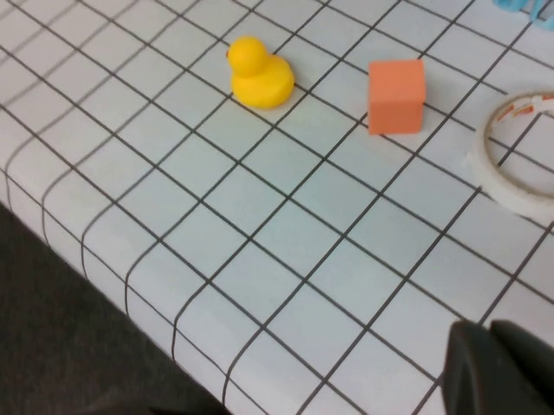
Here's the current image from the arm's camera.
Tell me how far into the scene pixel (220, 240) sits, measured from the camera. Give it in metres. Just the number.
0.354

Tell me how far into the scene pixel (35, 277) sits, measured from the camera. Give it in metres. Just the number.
1.289

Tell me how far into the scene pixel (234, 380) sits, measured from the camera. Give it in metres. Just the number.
0.317

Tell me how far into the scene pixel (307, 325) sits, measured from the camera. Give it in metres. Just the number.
0.319

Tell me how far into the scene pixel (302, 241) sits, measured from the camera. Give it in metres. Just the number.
0.346

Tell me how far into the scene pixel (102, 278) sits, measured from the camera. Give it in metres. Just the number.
0.377

